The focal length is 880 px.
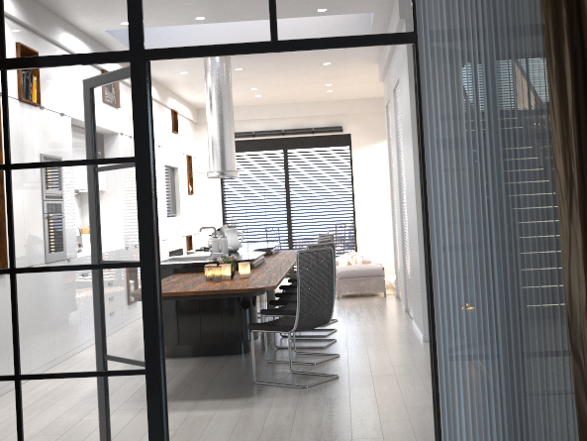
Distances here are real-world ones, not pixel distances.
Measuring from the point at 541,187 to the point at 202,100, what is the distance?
12.2m

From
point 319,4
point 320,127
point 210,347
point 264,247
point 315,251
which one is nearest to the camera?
point 319,4

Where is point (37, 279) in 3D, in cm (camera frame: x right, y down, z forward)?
(-126, 29, 433)

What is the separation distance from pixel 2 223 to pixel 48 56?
852 millimetres

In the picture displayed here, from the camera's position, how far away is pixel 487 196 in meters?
3.96

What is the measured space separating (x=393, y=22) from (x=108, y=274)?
1.85 meters

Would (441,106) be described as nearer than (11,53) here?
Yes

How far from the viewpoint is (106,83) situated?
14.1 ft

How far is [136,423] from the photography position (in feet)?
14.2

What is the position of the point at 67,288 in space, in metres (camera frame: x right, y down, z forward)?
(-1.11, 0.33, 4.32)

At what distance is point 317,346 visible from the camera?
27.8ft

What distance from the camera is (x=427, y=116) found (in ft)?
12.9

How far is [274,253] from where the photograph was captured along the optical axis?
10756 mm

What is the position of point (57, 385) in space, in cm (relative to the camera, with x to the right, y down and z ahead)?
(-116, 81, 434)

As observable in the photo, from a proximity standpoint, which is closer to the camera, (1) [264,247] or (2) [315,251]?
(2) [315,251]

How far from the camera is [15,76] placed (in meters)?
4.32

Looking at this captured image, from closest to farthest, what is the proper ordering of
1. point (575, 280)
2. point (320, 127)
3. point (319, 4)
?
1. point (575, 280)
2. point (319, 4)
3. point (320, 127)

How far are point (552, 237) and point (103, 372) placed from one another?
2.22 m

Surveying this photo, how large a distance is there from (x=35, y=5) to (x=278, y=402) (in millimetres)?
3162

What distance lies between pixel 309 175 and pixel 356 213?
1239mm

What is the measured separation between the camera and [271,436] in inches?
205

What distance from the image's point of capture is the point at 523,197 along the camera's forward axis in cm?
395

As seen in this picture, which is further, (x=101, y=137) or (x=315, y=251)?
(x=315, y=251)
